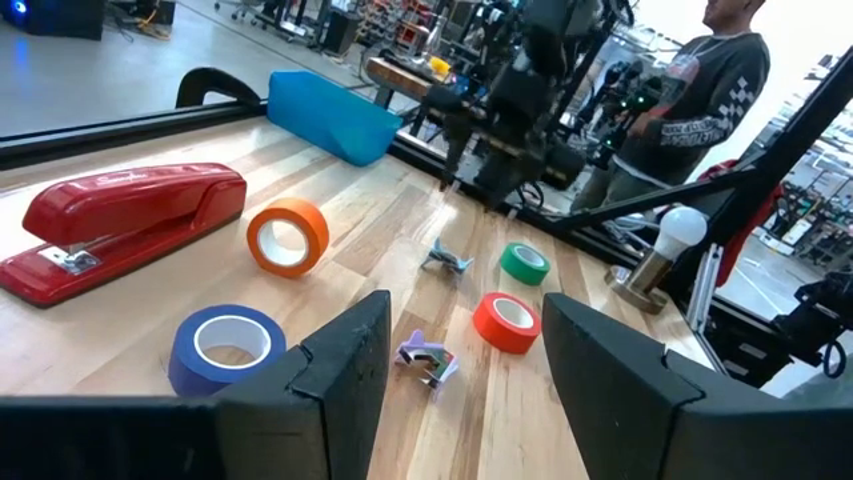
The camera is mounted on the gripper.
1. Please identify whether the stapler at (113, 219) or the green tape roll at (525, 264) is closer to the gripper's fingertips.
a: the stapler
b: the green tape roll
a
2. Pick the green tape roll at (525, 264) as your reference: is the orange roll at (288, 262) to the left or to the right in the frame?
a: right
b: left
b
3. is the orange roll at (288, 262) farther from the camera than the green tape roll at (525, 264) or closer? pick one please
a: closer
b: farther
a
